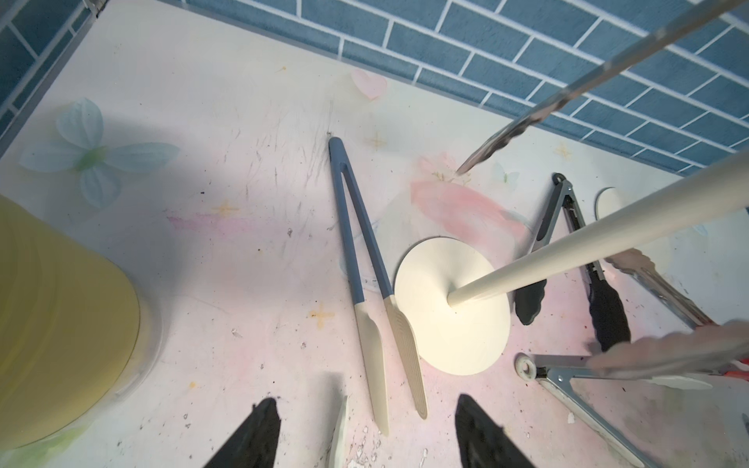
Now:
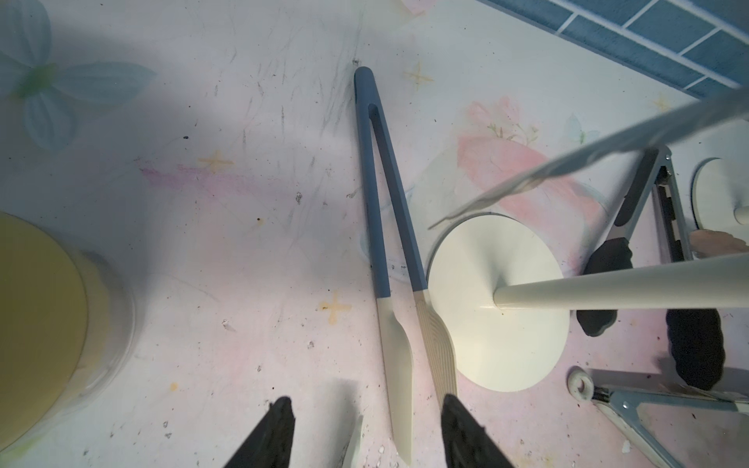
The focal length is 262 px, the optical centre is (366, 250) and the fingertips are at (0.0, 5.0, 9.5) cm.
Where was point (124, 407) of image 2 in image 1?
[152, 404]
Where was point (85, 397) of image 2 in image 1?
[120, 396]
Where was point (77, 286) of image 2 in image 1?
[131, 305]
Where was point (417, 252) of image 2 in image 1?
[383, 266]
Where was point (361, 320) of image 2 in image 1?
[343, 324]
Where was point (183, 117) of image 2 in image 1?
[200, 178]
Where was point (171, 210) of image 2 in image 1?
[190, 246]
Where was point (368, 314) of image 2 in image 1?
[348, 319]
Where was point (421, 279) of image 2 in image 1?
[387, 286]
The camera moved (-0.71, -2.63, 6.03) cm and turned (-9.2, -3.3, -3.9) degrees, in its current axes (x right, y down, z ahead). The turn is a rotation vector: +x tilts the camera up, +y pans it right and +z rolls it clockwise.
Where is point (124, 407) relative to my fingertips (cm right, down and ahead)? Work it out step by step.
Same point in image 1: (152, 404)
Lens distortion: small
Without the rotation = (152, 404) rotated by (9.2, 3.3, 3.9) degrees = (182, 334)
Disparity in y = 334 - 407 = -73 px
Pixels from centre = 334 - 250 = 84 px
Depth = (focal length × move down - pixels from centre × move ahead) / disparity = (262 × (-2.63) - 84 × 6.03) / (-73) = (-689.06 - 506.52) / (-73) = -1195.58 / (-73) = 16.4 cm
Right of the camera ≈ -15.2 cm
Down from the camera ≈ 9.2 cm
Offset = (right, down, depth) - fingertips = (-15.2, 9.2, 16.4) - (0.0, 5.0, 9.5) = (-15.2, 4.2, 6.9) cm
If I closed now, would that point be between the fingertips? no
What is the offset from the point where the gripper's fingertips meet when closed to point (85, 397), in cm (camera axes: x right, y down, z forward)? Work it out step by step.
Same point in image 1: (120, 396)
Lens distortion: small
Without the rotation = (120, 396) rotated by (9.2, 3.3, 3.9) degrees = (154, 325)
Disparity in y = 325 - 397 = -72 px
Pixels from centre = 325 - 250 = 75 px
Depth = (focal length × move down - pixels from centre × move ahead) / disparity = (262 × (-2.63) - 75 × 6.03) / (-72) = (-689.06 - 452.25) / (-72) = -1141.31 / (-72) = 15.9 cm
Right of the camera ≈ -17.2 cm
Down from the camera ≈ 8.4 cm
Offset = (right, down, depth) - fingertips = (-17.2, 8.4, 15.9) - (0.0, 5.0, 9.5) = (-17.2, 3.4, 6.4) cm
If I closed now, would that point be between the fingertips? no
